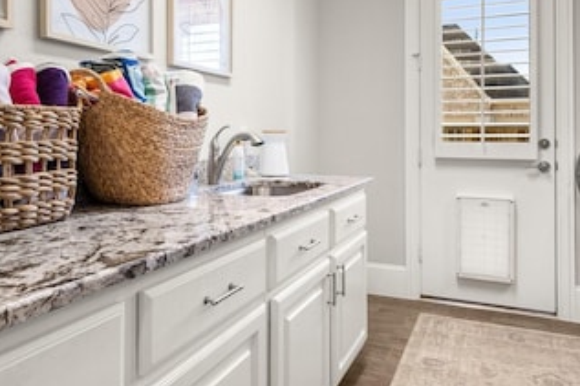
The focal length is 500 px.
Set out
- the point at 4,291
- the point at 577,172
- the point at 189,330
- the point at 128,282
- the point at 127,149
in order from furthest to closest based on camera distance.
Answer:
the point at 577,172 → the point at 127,149 → the point at 189,330 → the point at 128,282 → the point at 4,291

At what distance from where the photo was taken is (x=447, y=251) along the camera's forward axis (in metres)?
3.25

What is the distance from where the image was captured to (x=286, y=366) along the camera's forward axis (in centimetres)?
150

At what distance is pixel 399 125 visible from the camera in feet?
10.8

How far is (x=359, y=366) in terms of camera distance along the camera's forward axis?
2.40 metres

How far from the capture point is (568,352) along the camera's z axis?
254 cm

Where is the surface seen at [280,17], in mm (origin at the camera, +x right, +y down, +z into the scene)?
(-53, -1043, 2856)

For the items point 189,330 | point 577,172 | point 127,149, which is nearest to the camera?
point 189,330

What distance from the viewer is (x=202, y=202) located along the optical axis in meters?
1.53

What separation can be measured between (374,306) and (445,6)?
1.92 m

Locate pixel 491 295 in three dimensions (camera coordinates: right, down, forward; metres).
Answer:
(1.23, 0.61, 3.16)

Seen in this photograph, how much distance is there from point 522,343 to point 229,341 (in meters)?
2.01

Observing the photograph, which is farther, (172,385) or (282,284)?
(282,284)

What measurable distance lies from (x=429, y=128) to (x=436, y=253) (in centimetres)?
80

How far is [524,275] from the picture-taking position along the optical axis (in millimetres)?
3074

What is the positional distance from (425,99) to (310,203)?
190cm

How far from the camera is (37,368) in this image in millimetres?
694

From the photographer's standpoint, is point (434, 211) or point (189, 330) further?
point (434, 211)

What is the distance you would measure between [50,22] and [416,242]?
2570 millimetres

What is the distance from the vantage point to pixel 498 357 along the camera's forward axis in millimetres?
2469

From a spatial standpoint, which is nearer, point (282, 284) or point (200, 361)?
point (200, 361)

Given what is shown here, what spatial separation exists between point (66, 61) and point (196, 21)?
2.35ft

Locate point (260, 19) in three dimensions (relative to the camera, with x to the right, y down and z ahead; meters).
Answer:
(-0.16, -0.95, 2.62)
